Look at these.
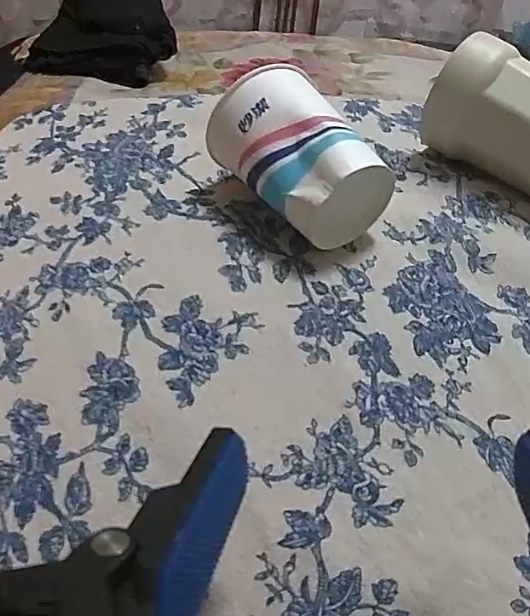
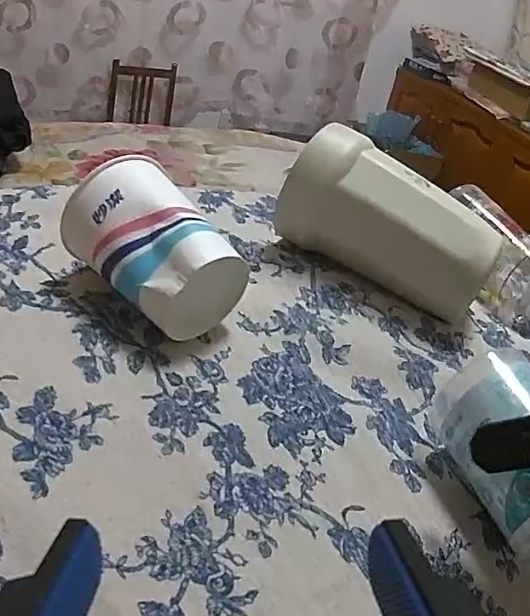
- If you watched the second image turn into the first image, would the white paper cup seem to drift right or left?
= right
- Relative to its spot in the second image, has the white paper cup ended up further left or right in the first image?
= right
